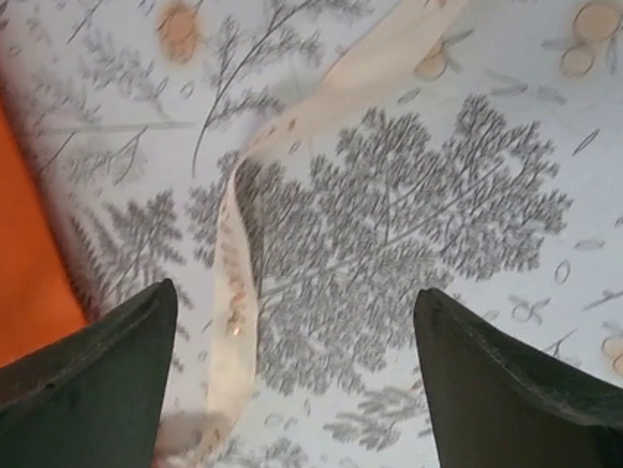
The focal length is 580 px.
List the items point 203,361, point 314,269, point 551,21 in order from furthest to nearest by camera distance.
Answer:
point 203,361 > point 314,269 > point 551,21

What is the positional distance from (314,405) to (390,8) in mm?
161

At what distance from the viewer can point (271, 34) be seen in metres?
0.20

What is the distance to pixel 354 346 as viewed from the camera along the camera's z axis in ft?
0.75

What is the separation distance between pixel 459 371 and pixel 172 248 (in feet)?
0.55

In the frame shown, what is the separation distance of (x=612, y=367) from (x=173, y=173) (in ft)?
0.57

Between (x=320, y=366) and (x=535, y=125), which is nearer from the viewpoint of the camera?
(x=535, y=125)

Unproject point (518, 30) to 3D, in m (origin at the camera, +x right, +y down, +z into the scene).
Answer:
(0.060, -0.059, 0.166)

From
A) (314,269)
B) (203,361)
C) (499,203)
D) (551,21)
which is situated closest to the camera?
(551,21)

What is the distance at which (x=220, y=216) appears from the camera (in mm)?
233

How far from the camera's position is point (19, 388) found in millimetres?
81

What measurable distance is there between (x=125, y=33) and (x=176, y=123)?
0.04 meters

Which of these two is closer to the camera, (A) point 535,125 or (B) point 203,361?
(A) point 535,125

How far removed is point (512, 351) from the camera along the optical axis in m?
0.10

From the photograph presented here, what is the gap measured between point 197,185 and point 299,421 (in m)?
0.11

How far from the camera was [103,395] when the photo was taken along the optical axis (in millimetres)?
96

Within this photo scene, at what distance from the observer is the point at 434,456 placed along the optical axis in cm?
23.1

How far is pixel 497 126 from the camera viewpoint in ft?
0.58

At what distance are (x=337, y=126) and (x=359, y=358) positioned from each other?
0.09 metres

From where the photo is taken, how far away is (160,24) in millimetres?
213

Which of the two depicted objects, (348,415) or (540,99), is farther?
(348,415)

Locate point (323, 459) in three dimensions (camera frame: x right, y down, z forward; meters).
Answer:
(0.005, 0.100, 0.257)

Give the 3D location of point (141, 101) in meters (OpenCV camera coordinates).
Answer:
(-0.068, -0.053, 0.229)
